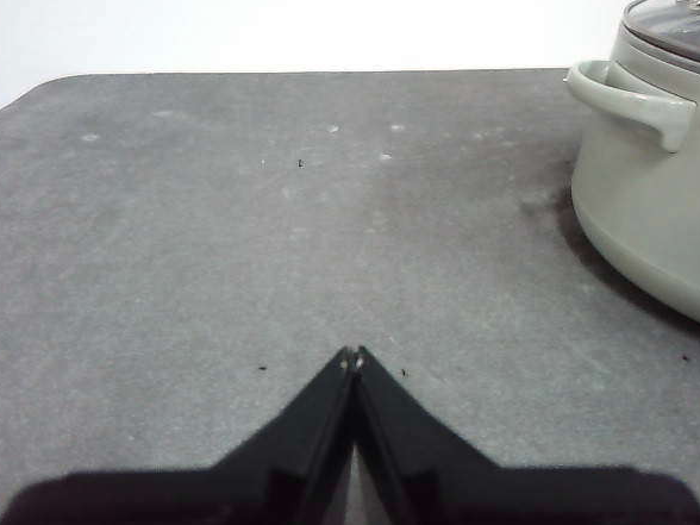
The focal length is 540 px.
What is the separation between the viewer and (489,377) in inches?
10.64

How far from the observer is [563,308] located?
0.312 m

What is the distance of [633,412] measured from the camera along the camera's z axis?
0.828 feet

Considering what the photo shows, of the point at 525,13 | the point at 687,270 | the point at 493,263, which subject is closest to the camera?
the point at 687,270

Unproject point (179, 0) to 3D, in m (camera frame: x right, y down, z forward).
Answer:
(-0.208, -0.319, 0.658)

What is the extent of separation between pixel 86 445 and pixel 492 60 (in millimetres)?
649

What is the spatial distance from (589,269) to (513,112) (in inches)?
11.12

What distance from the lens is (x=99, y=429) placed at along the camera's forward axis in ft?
0.814

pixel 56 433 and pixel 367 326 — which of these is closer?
pixel 56 433

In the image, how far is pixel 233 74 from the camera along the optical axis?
2.283 ft

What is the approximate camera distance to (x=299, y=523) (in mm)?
72

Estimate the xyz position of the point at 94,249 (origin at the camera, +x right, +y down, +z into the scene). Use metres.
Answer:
(-0.172, -0.009, 0.367)

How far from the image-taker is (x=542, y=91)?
0.625 meters

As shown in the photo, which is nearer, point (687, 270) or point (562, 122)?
point (687, 270)

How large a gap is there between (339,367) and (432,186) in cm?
33.8

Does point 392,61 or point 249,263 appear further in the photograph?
point 392,61

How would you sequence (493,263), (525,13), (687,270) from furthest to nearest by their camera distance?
(525,13) > (493,263) > (687,270)

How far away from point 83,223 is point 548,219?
337mm

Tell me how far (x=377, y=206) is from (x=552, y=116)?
26.4 cm

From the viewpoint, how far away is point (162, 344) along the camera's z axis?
0.956 ft

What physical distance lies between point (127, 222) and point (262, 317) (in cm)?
15.4

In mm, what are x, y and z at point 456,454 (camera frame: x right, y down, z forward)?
(16, 29, 83)

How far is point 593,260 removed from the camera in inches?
13.81
